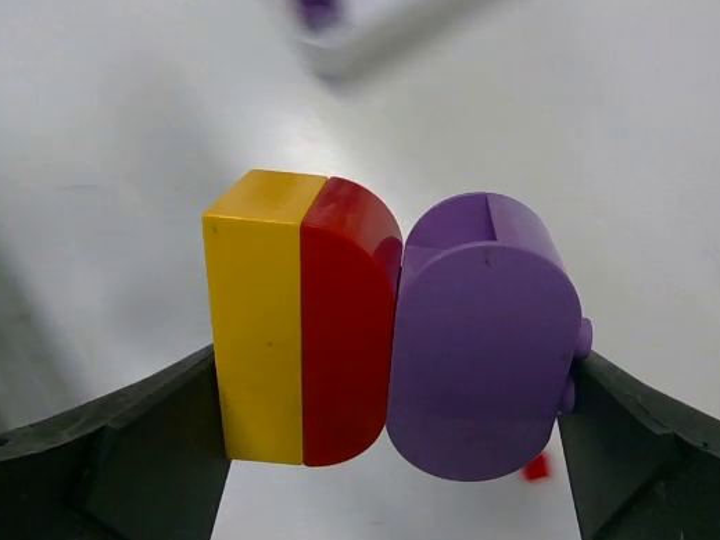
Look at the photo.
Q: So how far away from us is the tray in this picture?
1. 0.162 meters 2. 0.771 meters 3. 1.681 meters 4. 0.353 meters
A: 4
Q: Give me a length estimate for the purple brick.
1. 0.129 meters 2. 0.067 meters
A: 2
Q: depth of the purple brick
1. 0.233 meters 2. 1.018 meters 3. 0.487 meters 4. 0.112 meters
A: 4
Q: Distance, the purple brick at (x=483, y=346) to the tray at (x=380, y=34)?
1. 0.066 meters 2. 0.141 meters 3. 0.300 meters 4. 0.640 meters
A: 3
